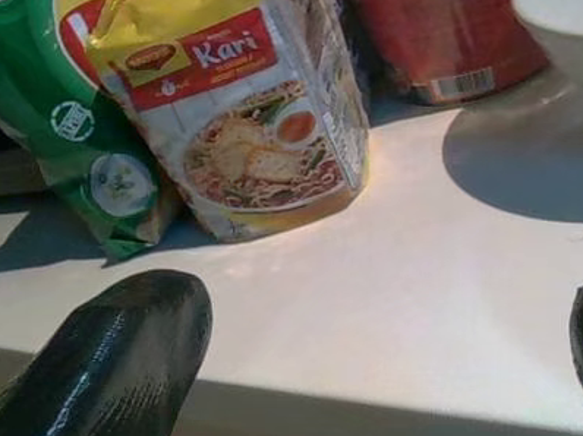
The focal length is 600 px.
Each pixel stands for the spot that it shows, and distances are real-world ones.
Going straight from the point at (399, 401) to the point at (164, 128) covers 158 mm.
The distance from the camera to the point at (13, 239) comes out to 435 mm.
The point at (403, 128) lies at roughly 341 mm from the camera.
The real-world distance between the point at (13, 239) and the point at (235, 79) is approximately 259 mm.
